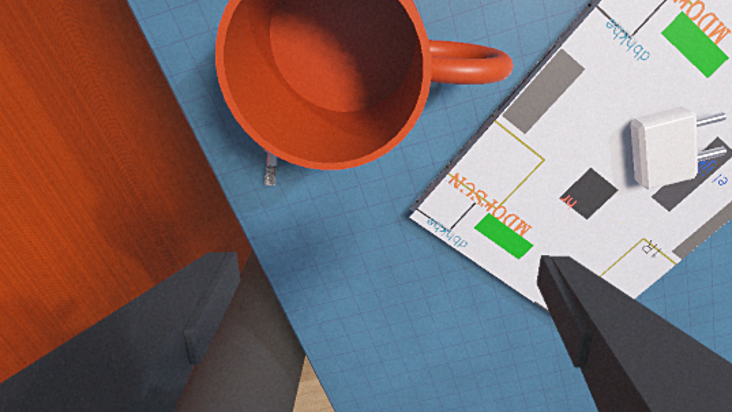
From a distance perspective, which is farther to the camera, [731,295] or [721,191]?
[731,295]

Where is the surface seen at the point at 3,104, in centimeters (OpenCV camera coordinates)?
(-36.2, -10.2, 50.6)

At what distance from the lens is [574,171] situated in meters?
0.258

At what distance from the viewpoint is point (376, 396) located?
1.171 feet

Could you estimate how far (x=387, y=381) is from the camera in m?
0.350

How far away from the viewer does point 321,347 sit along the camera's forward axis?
0.338m

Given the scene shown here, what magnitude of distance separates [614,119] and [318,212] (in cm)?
16.9

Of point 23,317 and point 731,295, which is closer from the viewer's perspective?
point 731,295

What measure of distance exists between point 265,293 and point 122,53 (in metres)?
0.468

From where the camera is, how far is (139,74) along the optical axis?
748 mm

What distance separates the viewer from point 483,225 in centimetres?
27.6

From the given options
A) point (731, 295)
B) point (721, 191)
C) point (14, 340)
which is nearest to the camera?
point (721, 191)

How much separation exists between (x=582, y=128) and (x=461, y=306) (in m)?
0.136

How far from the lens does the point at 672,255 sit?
27.8 cm

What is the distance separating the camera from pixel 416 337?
0.330m

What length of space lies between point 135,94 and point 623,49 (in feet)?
2.235

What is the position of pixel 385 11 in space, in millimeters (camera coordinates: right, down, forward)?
(9, -94, 234)
